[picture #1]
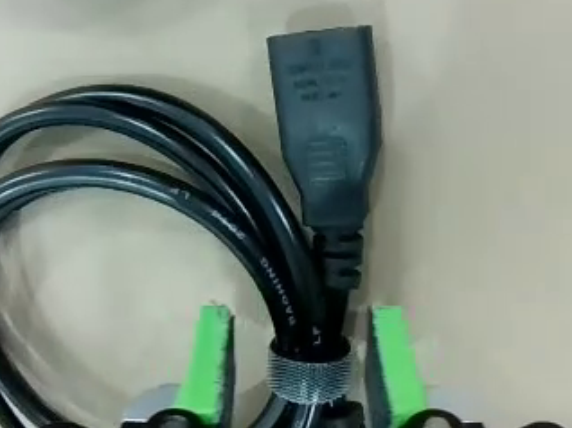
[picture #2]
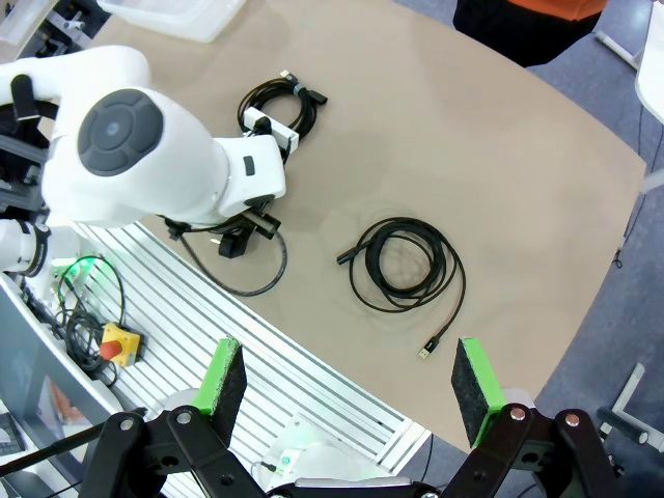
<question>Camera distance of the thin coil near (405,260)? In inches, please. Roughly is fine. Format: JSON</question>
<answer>{"estimate_in": 22}</answer>
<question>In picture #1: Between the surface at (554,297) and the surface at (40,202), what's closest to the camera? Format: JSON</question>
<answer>{"estimate": "surface at (554,297)"}</answer>
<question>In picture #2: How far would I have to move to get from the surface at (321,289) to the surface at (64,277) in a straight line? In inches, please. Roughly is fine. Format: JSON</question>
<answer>{"estimate_in": 26}</answer>
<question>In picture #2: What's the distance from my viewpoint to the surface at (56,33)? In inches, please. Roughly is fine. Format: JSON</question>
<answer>{"estimate_in": 67}</answer>
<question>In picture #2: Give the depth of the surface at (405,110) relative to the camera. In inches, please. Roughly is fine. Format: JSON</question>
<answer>{"estimate_in": 22}</answer>
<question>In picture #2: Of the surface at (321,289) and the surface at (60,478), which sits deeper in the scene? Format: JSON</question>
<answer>{"estimate": "surface at (60,478)"}</answer>
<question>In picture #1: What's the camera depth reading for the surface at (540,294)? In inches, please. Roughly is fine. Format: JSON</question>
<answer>{"estimate_in": 6}</answer>
